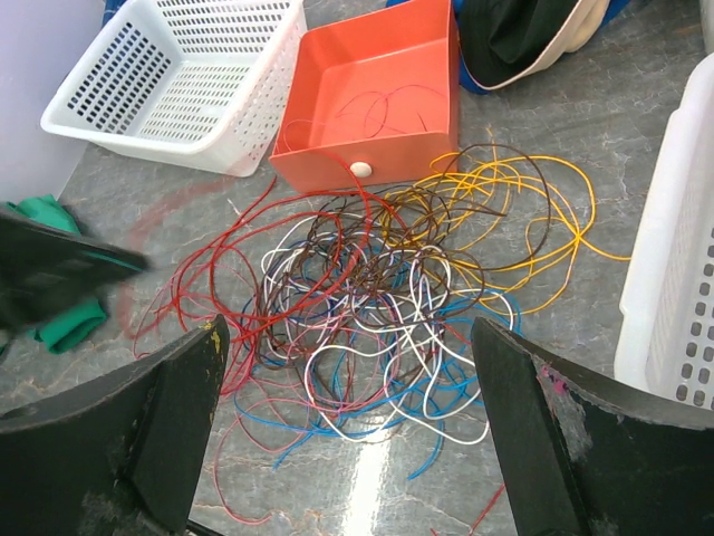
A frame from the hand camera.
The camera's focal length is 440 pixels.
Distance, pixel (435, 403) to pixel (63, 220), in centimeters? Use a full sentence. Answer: Pixel (435, 403) and pixel (63, 220) are 55.4 centimeters apart.
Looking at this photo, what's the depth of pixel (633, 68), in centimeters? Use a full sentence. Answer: From the lens, pixel (633, 68) is about 41.6 centimeters away.
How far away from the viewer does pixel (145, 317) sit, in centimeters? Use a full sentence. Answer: The camera is separated from pixel (145, 317) by 50.7 centimeters.
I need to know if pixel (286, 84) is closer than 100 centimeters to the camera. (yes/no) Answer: Yes
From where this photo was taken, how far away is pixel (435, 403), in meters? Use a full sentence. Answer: The camera is separated from pixel (435, 403) by 0.350 meters.
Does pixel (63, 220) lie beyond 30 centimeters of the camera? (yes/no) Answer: Yes
